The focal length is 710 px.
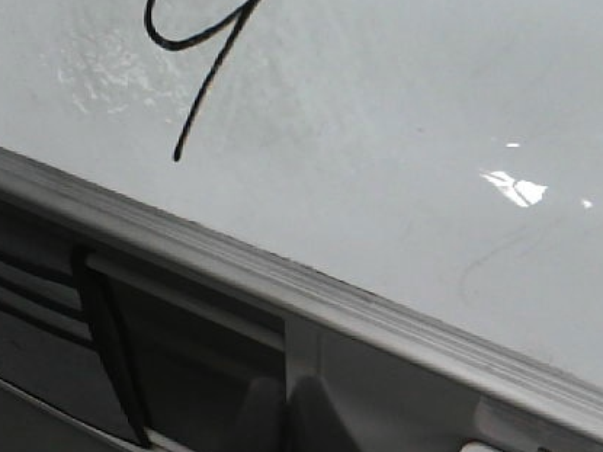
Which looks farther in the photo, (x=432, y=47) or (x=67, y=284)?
(x=67, y=284)

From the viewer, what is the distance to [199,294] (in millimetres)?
432

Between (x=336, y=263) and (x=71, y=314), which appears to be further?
(x=71, y=314)

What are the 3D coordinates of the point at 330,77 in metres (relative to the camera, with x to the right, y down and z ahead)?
(0.012, -0.060, 0.288)

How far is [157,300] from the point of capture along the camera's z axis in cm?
46.8

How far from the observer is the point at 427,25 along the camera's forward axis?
0.272 meters

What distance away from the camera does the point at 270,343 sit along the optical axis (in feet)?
1.389

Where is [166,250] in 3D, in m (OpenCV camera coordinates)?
(-0.061, 0.011, 0.318)

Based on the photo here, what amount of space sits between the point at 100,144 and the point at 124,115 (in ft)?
0.061

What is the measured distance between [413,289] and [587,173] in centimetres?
7.7

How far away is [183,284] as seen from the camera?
0.435m

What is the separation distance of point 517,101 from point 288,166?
9.4 centimetres

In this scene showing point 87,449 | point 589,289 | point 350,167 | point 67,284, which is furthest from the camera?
point 87,449

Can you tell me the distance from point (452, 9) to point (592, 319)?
0.410 ft

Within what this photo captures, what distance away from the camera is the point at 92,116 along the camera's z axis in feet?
1.086

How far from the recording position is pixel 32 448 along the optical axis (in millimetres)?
1143

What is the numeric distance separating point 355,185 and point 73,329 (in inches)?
12.67

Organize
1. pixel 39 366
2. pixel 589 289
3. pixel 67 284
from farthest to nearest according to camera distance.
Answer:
pixel 39 366, pixel 67 284, pixel 589 289

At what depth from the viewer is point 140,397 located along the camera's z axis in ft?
2.004

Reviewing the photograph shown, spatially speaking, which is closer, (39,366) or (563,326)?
(563,326)

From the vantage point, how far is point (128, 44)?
1.050ft

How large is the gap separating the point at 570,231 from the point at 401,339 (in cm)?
7.6

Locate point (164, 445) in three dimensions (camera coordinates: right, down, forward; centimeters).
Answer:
(-12.8, 20.5, 66.1)
